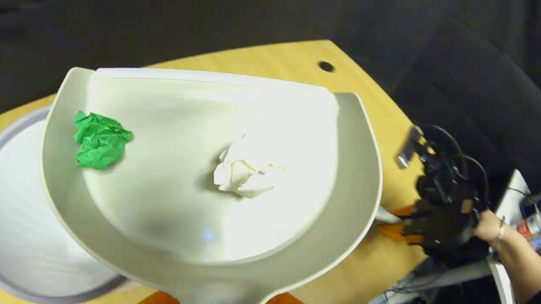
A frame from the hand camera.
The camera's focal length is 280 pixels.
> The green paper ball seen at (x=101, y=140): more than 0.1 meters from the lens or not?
Yes
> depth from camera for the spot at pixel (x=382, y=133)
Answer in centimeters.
59.4 centimeters
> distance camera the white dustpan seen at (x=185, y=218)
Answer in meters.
0.147 meters
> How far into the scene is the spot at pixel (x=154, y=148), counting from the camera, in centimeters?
15.7 centimeters
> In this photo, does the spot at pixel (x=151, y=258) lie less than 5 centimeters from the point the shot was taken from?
No
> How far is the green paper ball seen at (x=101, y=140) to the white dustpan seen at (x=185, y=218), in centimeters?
7.3 centimeters
